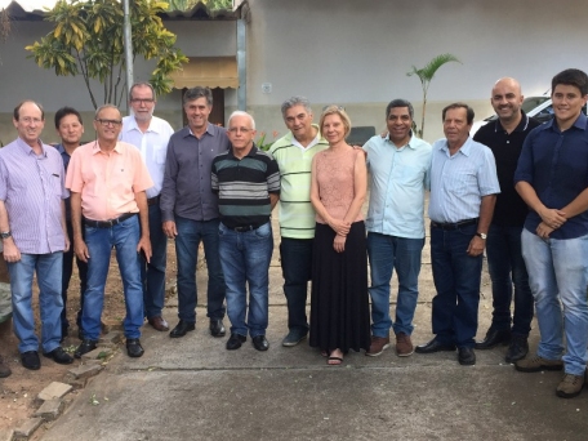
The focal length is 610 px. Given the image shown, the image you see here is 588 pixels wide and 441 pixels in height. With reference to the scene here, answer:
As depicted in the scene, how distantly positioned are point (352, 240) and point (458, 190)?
76 centimetres

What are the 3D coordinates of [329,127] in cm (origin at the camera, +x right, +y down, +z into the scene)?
(23, -61, 402)

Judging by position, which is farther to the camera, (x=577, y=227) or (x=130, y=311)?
(x=130, y=311)

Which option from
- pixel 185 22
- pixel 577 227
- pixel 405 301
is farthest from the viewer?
pixel 185 22

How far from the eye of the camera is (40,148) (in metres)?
4.06

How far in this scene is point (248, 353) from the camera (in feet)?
14.5

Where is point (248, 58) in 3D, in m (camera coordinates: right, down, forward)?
(-1.05, -3.69, 13.93)

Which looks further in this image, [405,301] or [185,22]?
[185,22]

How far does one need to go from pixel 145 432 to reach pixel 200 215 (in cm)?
169

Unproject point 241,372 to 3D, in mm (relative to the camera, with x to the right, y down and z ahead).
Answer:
(-352, 1020, 4112)

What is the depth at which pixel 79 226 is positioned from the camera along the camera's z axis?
13.7ft

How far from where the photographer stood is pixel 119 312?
17.7ft

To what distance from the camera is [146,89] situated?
4632 mm

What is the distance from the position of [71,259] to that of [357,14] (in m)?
10.9

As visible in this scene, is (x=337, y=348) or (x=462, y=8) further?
(x=462, y=8)

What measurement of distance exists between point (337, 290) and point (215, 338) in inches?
44.8

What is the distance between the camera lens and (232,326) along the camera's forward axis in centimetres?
458

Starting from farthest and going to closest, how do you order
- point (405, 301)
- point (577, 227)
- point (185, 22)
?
point (185, 22) > point (405, 301) > point (577, 227)

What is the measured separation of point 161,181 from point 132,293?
89 centimetres

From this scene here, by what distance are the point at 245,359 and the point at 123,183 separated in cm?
151

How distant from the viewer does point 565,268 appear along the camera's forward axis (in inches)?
146

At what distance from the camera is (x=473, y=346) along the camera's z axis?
4.37 m

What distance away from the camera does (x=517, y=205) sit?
4151mm
